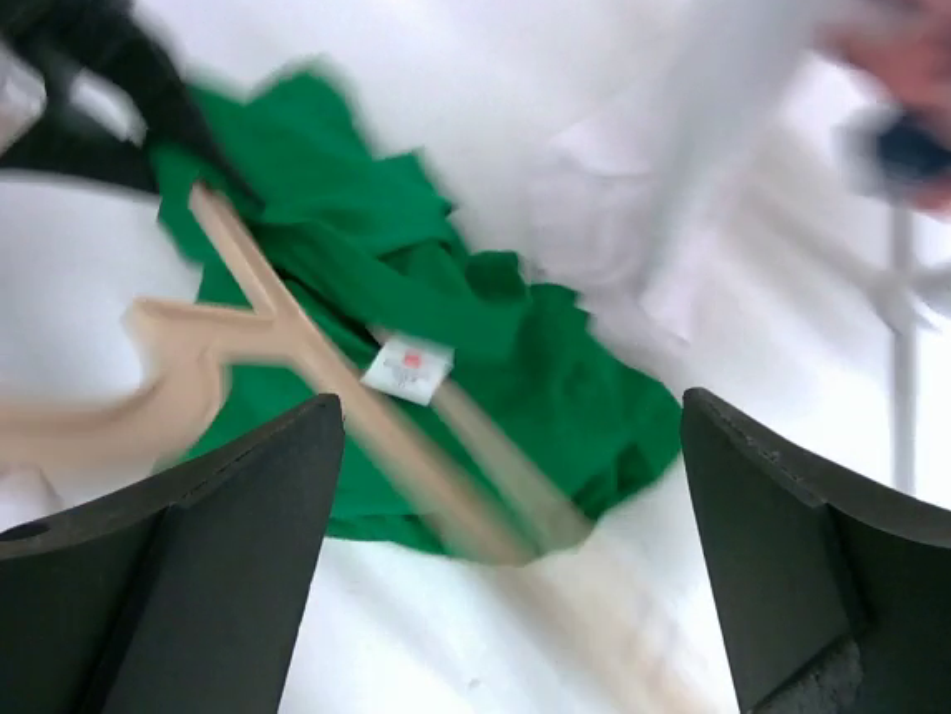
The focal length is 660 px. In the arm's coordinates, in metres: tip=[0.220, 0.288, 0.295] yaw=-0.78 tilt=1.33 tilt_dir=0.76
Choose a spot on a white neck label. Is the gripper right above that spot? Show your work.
White neck label: at (407, 371)
Where the gripper would land: (484, 548)
Error right in the image: about -0.039 m
Error up in the image: about 0.060 m
Image right, in the arm's axes = (cos(yaw), sin(yaw)) = (cos(-0.78), sin(-0.78)) = (0.711, -0.703)
Image up, in the arm's axes = (-sin(yaw), cos(yaw)) = (0.703, 0.711)
Move = error right * image right + error up * image up = -0.039 * (0.711, -0.703) + 0.060 * (0.703, 0.711) = (0.014, 0.070) m
Goal = tip + move = (0.220, 0.288) + (0.014, 0.070) = (0.234, 0.358) m
Distance to move = sqrt(0.014^2 + 0.070^2) = 0.071 m
Lined up (within 0.02 m)? 0.071 >= 0.02, so no
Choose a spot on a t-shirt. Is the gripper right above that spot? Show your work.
T-shirt: at (531, 349)
Where the gripper would land: (484, 548)
Error right in the image: about 0.022 m
Error up in the image: about 0.097 m
Image right, in the arm's axes = (cos(yaw), sin(yaw)) = (cos(-0.78), sin(-0.78)) = (0.711, -0.703)
Image up, in the arm's axes = (-sin(yaw), cos(yaw)) = (0.703, 0.711)
Move = error right * image right + error up * image up = 0.022 * (0.711, -0.703) + 0.097 * (0.703, 0.711) = (0.084, 0.054) m
Goal = tip + move = (0.220, 0.288) + (0.084, 0.054) = (0.304, 0.342) m
Distance to move = sqrt(0.084^2 + 0.054^2) = 0.100 m
Lined up (within 0.02 m)? 0.100 >= 0.02, so no
